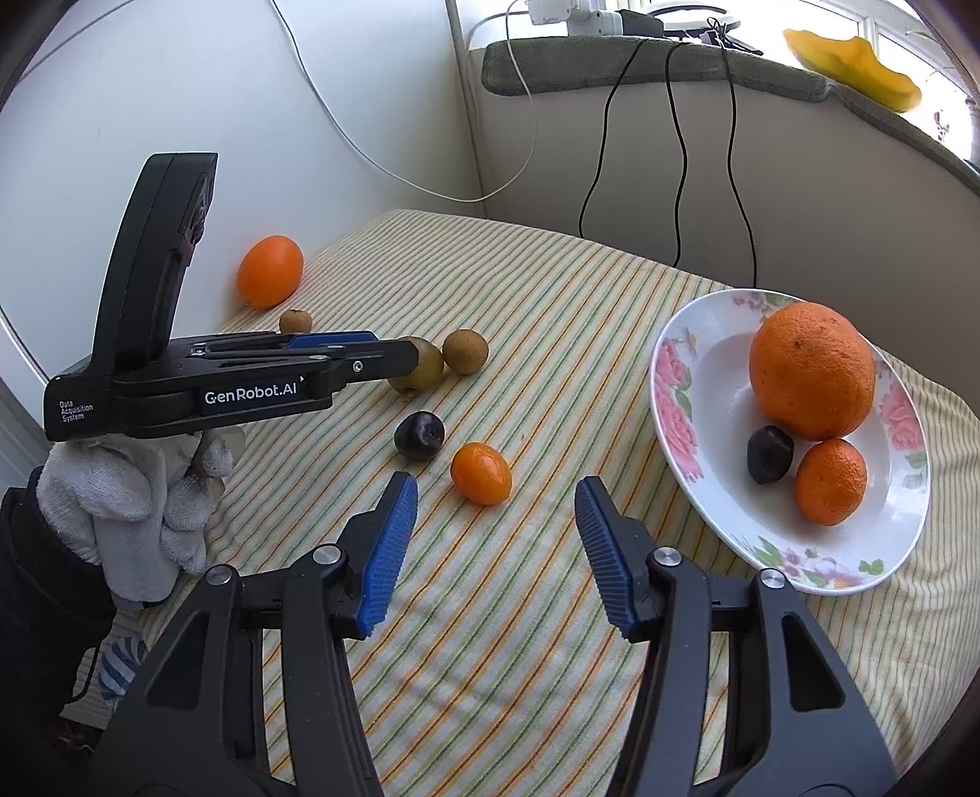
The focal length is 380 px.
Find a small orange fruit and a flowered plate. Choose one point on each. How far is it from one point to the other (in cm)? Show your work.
Small orange fruit: pixel (481, 474), depth ≈ 15.3 cm
Flowered plate: pixel (668, 393), depth ≈ 15.2 cm
Difference across the image ≈ 8.8 cm
Depth difference = 15.3 - 15.2 = 0.1 cm
Straight-line distance = sqrt(difference across the image^2 + depth difference^2) = sqrt(8.8^2 + 0.1^2) = 8.8 cm
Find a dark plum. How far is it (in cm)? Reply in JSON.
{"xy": [770, 454], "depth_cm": 12.9}
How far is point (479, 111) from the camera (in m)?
0.424
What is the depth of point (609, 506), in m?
0.095
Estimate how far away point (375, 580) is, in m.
0.072
